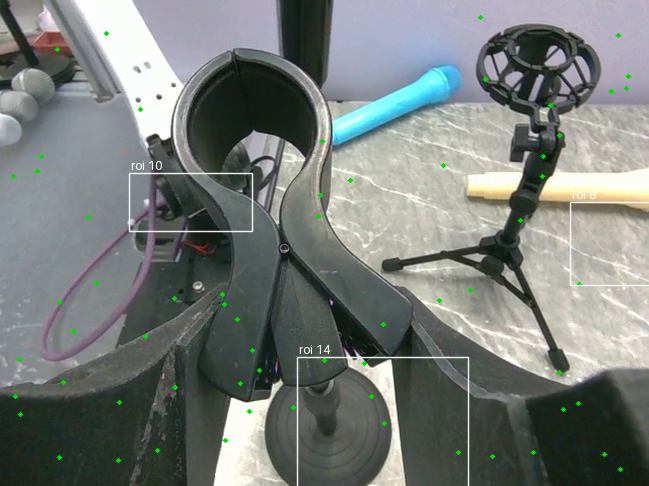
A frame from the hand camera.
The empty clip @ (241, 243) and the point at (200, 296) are 38 cm apart.
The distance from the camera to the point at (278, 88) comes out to 13 cm.
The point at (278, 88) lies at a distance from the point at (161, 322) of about 38 cm.
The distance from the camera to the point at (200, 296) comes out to 47 cm.
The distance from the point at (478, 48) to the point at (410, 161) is 20 cm.
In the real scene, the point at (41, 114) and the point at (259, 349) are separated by 75 cm, point to point.
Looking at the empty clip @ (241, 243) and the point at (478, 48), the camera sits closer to the empty clip @ (241, 243).
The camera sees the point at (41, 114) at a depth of 68 cm.
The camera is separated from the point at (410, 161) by 58 cm.
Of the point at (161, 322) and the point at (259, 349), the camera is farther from the point at (161, 322).
